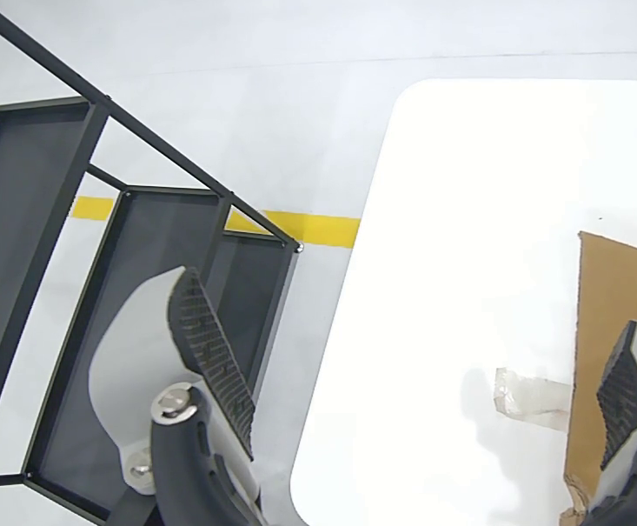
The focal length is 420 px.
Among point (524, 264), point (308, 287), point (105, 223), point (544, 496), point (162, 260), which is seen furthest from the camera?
point (105, 223)

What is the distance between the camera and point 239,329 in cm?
121.6

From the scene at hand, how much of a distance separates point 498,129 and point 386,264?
22.6cm

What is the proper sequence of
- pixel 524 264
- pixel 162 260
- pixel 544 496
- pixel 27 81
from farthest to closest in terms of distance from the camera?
pixel 27 81 → pixel 162 260 → pixel 524 264 → pixel 544 496

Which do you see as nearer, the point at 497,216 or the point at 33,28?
the point at 497,216

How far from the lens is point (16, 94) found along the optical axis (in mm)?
2376

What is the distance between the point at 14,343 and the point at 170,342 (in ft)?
2.40

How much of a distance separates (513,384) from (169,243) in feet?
3.01

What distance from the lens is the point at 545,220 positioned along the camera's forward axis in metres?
0.45

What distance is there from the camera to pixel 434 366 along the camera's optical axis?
44.6 cm

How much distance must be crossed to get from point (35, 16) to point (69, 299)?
6.197ft

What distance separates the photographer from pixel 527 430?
382 mm

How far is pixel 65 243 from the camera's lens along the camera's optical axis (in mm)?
1830

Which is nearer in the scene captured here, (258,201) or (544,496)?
(544,496)

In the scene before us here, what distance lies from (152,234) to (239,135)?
0.61 metres

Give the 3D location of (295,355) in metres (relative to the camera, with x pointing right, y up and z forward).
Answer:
(-0.066, -0.264, 1.212)

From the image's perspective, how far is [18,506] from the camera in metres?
1.49

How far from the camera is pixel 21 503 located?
1492 millimetres

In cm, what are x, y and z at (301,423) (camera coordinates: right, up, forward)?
(-4.9, -43.9, 113.6)

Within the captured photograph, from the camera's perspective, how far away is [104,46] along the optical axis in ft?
7.13

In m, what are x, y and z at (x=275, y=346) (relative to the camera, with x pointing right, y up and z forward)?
(-0.126, -0.245, 1.250)

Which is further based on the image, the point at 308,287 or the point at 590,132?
the point at 308,287

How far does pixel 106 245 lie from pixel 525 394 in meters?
1.10
